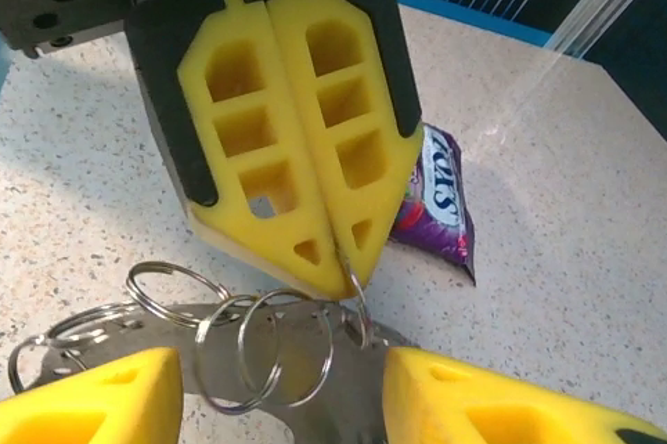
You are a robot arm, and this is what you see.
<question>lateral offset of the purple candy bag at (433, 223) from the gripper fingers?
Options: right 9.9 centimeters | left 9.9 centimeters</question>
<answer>right 9.9 centimeters</answer>
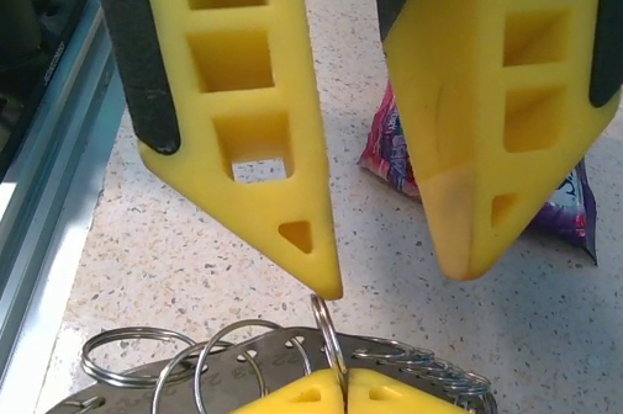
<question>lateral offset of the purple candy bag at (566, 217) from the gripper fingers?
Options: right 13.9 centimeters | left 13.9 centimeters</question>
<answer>right 13.9 centimeters</answer>
